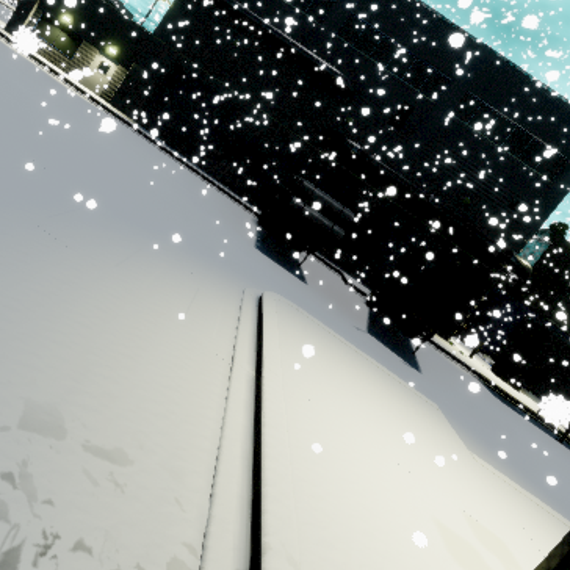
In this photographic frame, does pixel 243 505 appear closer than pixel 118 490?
No

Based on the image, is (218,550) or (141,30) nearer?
(218,550)

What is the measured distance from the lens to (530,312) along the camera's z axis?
43.5m

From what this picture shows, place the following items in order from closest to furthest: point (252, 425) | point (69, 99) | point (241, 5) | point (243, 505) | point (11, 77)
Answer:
point (243, 505) < point (252, 425) < point (11, 77) < point (69, 99) < point (241, 5)

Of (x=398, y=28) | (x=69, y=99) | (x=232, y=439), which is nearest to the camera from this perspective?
(x=232, y=439)

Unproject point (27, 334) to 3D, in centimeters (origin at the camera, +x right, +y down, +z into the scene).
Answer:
(-261, 49, 489)

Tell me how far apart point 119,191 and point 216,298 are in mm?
4508

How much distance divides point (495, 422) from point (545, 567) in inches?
522

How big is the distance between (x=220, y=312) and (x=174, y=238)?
2021 mm

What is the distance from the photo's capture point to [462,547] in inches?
289

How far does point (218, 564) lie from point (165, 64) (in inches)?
1139

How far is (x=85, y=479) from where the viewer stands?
3.97 metres

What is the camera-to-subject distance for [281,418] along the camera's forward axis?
6673mm

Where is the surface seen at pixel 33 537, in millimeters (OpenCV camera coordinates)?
(-1626, 1596, 3308)

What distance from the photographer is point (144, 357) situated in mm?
6184

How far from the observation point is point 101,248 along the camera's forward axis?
323 inches

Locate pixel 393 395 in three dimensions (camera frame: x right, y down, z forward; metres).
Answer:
(2.26, 2.28, 11.96)

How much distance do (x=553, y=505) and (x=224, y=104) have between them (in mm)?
23876

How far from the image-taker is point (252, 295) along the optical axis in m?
12.1

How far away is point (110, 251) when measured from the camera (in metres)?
8.41

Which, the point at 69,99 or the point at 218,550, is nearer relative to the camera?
the point at 218,550

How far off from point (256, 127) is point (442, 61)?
1122 cm

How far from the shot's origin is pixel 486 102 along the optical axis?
29353 millimetres
